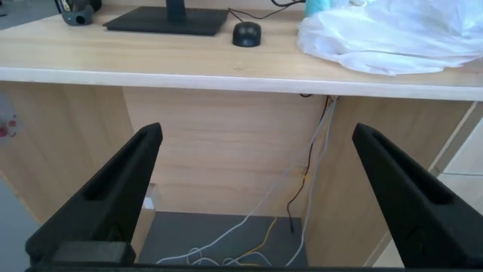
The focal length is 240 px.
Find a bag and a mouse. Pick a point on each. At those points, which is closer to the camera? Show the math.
Bag: pixel (391, 37), depth ≈ 32.4 cm
Mouse: pixel (247, 30), depth ≈ 42.1 cm
Compare the depths: 32.4 < 42.1
Answer: bag
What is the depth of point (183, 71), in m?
0.338
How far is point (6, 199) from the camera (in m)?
0.496
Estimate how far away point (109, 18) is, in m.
0.557
